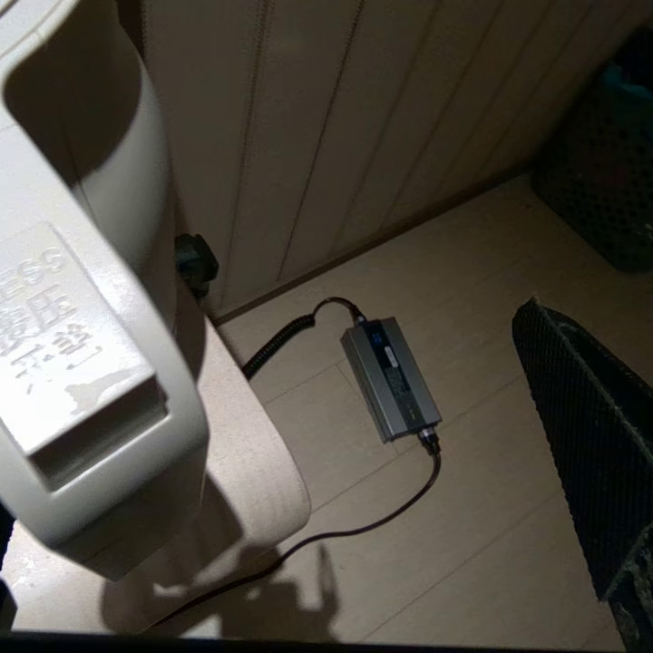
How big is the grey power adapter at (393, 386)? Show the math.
Actual size ≈ 23.0 cm
Edge pixels: (365, 320), (413, 433)
Size in the image = √((413 - 365)² + (433 - 320)²) = 123 px
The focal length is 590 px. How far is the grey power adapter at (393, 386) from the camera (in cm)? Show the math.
Depth = focal length × actual size / size in the image = 590 × 23.0 / 123 = 110.3 cm
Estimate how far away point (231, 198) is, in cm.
80.4
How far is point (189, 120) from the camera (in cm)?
62.4
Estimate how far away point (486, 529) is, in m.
1.02
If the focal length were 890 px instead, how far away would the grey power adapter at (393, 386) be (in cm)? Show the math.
Depth = focal length × actual size / size in the image = 890 × 23.0 / 123 = 166.4 cm
